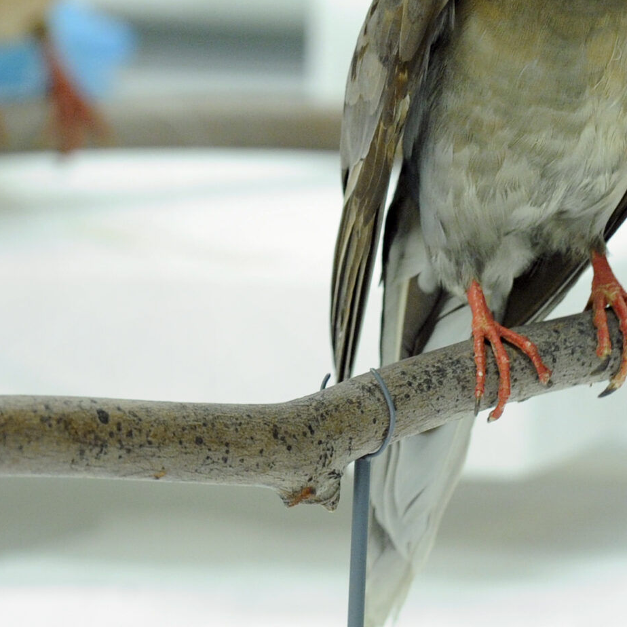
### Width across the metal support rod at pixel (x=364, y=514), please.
0.005 m.

